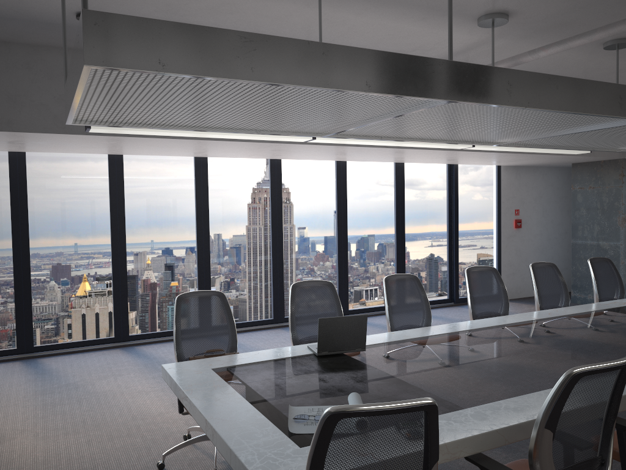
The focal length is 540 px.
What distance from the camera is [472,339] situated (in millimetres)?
4250

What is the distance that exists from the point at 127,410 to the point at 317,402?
271cm

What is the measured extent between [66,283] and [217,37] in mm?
5806

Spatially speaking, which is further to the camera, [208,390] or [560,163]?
[560,163]

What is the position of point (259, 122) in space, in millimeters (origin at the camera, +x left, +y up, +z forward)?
(322, 679, 3263)

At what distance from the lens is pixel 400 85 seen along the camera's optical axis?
248 centimetres

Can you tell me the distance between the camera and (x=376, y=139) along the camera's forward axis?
402cm

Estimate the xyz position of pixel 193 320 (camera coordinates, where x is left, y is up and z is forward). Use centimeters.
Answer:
(90, -64, 409)

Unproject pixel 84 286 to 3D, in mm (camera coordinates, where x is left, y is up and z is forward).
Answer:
(2989, -666, 7077)

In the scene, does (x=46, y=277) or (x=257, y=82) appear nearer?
(x=257, y=82)

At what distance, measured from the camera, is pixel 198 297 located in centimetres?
418

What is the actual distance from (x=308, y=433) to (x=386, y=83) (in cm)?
164

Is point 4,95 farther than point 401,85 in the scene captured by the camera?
Yes

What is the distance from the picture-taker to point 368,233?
356 inches

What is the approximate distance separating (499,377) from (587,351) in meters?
0.98

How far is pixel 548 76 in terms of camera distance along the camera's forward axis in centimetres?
291

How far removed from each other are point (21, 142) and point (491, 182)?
7.81m

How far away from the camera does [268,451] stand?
2.32 m

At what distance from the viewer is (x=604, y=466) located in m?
2.36

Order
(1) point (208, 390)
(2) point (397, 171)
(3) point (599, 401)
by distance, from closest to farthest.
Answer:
(3) point (599, 401) → (1) point (208, 390) → (2) point (397, 171)

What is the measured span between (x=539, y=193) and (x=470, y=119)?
8.19 meters

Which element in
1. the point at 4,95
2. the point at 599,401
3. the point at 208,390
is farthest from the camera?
the point at 4,95

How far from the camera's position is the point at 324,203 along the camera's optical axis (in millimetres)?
8647
